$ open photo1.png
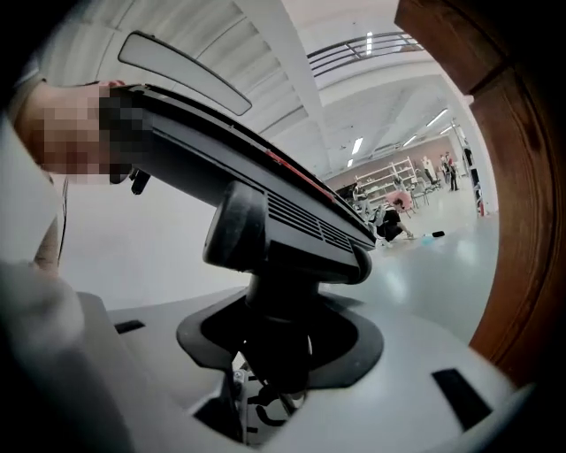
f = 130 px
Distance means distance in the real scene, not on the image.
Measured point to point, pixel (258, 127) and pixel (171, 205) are 181.6 cm apart.
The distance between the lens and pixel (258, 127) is 186.7 cm.
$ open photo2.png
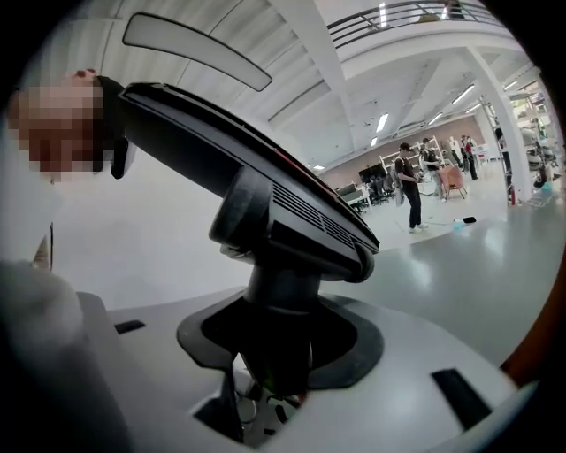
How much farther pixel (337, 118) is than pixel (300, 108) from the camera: 64.1 cm.
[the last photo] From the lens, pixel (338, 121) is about 238.5 cm away.
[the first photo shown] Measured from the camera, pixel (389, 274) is 128.8 cm away.
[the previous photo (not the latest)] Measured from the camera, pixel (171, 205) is 79.8 cm away.
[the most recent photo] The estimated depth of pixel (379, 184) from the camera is 437.4 cm.
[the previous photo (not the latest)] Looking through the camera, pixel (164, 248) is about 68.9 cm away.
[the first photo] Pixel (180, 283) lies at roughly 71.7 cm from the camera.
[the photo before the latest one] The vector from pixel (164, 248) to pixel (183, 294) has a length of 32.4 cm.
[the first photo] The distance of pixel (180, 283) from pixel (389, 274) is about 202.2 cm.
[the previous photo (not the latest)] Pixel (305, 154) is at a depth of 327.2 cm.
